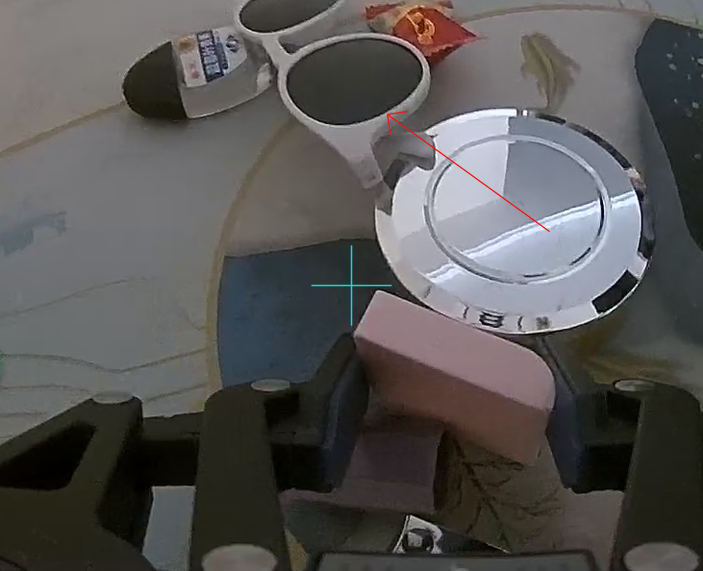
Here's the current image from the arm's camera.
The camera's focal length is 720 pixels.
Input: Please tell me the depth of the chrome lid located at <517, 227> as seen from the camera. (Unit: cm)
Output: 18.0 centimetres
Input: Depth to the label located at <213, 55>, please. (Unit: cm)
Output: 23.7 centimetres
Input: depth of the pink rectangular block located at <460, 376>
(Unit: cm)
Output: 12.9 centimetres
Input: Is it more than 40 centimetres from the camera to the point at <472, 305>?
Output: No
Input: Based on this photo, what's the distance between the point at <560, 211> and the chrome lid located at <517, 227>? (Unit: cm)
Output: 1.3 centimetres
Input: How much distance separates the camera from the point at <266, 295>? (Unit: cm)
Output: 20.4 centimetres
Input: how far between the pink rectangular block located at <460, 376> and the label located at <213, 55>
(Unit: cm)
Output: 15.9 centimetres
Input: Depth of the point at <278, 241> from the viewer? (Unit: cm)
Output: 21.4 centimetres
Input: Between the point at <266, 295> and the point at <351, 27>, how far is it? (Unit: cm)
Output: 11.7 centimetres
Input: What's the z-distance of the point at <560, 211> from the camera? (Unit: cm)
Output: 18.1 centimetres
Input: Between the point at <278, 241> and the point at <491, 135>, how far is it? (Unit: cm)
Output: 7.0 centimetres
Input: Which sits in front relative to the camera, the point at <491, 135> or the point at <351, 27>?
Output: The point at <491, 135>
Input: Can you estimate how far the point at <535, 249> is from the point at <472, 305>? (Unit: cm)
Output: 2.2 centimetres
